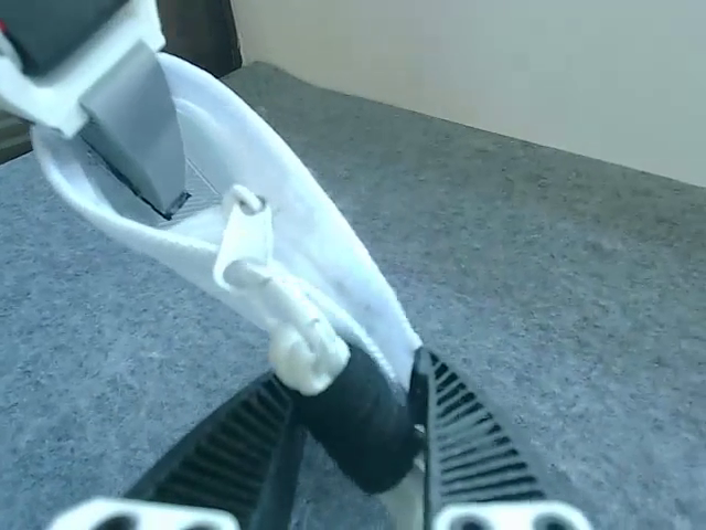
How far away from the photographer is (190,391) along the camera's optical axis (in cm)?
29.0

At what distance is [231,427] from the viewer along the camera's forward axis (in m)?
0.09

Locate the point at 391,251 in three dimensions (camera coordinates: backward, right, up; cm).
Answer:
(-37.9, 1.9, 1.1)

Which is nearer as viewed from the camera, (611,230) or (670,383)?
(670,383)

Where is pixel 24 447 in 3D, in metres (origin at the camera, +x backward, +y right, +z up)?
(-0.268, -0.184, -0.098)

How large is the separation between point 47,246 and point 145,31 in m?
0.35

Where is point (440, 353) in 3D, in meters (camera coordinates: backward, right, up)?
(-0.302, 0.045, -0.054)

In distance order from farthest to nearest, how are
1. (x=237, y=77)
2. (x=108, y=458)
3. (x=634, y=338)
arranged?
(x=237, y=77)
(x=634, y=338)
(x=108, y=458)

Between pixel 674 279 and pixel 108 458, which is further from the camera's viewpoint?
pixel 674 279

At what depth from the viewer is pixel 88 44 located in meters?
0.11

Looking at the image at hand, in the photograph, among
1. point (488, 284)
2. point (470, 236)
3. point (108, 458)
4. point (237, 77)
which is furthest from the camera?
point (237, 77)

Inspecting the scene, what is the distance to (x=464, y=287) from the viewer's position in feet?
1.13

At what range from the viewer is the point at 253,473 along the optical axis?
0.09 meters

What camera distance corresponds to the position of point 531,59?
459mm

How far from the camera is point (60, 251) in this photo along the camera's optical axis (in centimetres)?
39.7

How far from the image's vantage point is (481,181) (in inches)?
17.57

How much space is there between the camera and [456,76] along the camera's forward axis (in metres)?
0.52

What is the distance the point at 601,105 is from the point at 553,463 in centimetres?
32.9

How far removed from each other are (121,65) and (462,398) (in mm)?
112

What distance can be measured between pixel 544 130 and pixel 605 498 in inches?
14.06

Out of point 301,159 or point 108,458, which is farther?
point 301,159

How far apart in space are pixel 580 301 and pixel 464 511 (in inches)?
11.18
